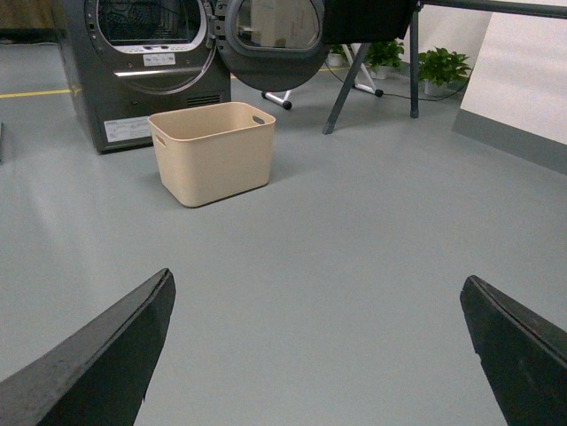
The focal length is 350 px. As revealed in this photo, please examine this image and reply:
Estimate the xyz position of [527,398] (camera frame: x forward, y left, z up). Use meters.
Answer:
(0.077, -0.054, -0.039)

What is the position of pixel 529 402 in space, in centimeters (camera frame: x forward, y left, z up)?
(7.6, -5.4, -4.0)

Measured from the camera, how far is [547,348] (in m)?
0.072

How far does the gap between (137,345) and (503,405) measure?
89 mm

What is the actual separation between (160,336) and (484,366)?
8.4 cm

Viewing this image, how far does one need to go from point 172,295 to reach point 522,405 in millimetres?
91

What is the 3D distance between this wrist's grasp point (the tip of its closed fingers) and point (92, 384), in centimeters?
6.0

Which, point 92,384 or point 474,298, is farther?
point 474,298

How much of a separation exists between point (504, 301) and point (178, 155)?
3.411 feet

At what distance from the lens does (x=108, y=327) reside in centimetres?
7.4

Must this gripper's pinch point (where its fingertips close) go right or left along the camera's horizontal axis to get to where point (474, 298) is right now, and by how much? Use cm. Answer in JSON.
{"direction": "right", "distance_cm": 4.1}

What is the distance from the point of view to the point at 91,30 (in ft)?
3.831

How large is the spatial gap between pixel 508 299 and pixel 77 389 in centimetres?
9.6

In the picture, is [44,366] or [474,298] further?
[474,298]

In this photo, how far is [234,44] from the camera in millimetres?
1361

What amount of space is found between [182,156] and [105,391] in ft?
3.366

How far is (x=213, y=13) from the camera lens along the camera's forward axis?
1358 mm

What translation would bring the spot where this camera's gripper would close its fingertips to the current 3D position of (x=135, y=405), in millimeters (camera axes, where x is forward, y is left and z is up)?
(-20, 45, -25)

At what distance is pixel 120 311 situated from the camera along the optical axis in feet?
0.258

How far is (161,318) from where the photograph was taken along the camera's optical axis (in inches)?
3.61

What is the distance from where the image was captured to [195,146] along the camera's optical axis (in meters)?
1.033

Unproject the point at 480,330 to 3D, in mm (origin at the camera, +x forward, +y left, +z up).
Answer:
(91, -51, -29)

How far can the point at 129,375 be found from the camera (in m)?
0.078
